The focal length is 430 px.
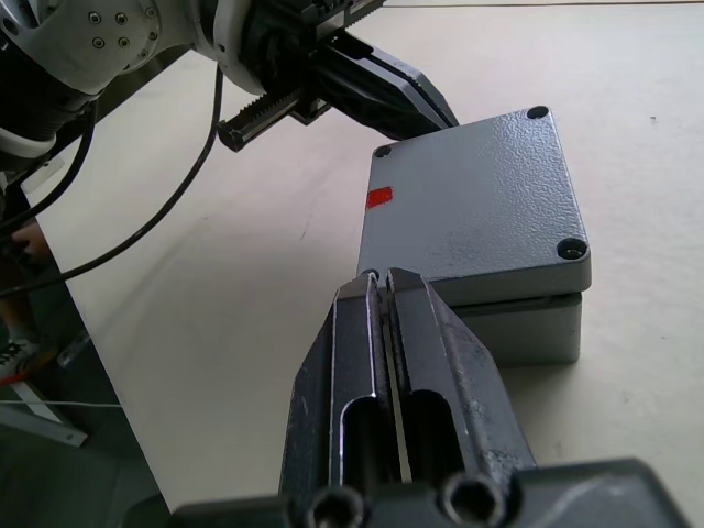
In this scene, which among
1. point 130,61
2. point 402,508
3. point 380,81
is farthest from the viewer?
point 130,61

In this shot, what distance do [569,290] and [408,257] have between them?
0.148ft

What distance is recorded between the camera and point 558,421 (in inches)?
5.83

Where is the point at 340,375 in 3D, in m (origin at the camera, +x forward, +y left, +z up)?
(0.067, 0.002, -0.017)

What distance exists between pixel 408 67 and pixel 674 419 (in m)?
0.156

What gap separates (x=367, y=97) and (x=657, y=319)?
137 millimetres

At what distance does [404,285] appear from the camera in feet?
0.300

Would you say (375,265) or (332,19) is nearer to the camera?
(375,265)

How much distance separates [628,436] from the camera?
0.455 feet

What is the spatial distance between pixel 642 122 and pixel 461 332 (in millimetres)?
210

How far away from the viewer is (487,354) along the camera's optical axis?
7.0cm

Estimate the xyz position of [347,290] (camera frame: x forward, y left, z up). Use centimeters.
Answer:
(9.4, 0.1, -0.6)

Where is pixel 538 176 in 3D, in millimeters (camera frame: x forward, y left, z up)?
(131, -57, 26)

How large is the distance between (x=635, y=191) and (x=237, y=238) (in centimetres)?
22.6

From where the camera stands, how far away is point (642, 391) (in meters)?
0.144

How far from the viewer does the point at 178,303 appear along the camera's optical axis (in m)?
0.273

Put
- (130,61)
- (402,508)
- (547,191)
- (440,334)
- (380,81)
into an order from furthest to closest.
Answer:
(130,61), (380,81), (547,191), (440,334), (402,508)

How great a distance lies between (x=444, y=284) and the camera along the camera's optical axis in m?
0.122

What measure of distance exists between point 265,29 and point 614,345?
18.5cm

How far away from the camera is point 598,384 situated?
149 mm

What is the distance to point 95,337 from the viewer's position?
0.916 ft

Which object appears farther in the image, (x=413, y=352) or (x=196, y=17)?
(x=196, y=17)

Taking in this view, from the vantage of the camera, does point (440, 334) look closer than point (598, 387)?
Yes
